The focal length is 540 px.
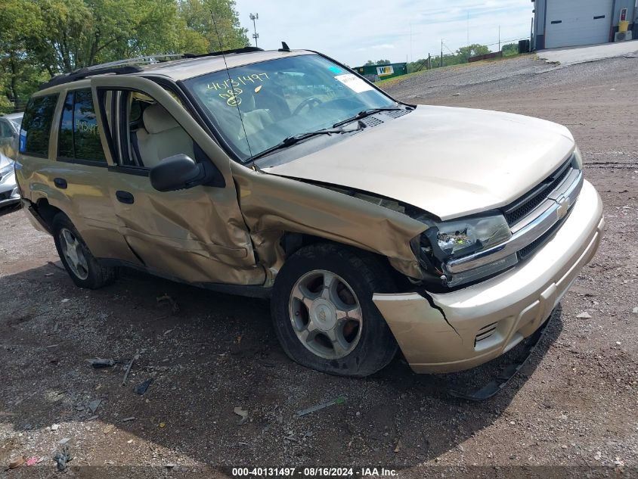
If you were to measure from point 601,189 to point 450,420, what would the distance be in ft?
13.9

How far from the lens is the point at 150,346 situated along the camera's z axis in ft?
13.2

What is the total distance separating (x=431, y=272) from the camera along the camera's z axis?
8.44 feet

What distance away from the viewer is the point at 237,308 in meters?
4.38

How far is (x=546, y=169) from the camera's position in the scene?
3028mm

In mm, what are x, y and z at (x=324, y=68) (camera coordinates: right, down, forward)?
(46, -1398, 4406)

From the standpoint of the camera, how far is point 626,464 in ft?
7.83

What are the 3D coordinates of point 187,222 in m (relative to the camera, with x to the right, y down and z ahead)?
(-0.87, -0.11, 3.56)

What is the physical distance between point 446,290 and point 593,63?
20.7m

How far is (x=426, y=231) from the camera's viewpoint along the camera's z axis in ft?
8.29

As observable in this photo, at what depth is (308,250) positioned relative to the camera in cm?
307

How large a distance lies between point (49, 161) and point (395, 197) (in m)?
3.57

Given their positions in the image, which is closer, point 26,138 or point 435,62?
point 26,138

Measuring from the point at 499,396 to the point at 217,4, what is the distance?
6029 cm

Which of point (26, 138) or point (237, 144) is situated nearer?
point (237, 144)

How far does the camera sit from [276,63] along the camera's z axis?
13.5ft

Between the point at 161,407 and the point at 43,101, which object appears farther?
the point at 43,101

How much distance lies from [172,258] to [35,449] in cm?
144

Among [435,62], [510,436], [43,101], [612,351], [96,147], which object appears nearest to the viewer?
[510,436]

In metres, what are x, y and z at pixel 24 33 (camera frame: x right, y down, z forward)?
(-15.39, -10.75, 28.14)

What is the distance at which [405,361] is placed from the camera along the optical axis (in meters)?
3.24

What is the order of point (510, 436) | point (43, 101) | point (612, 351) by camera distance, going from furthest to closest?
point (43, 101) > point (612, 351) > point (510, 436)

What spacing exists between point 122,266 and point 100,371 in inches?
40.9
